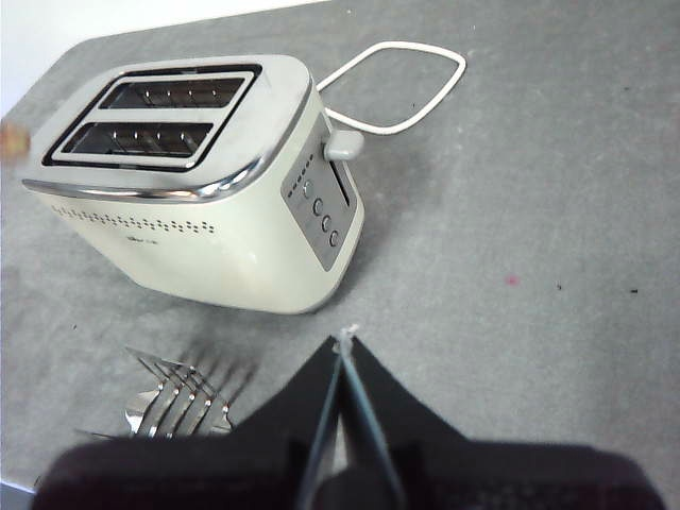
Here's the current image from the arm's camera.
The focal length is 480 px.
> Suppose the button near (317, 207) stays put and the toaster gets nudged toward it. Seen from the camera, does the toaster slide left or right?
Right
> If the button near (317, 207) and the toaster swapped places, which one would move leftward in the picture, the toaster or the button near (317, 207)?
The button
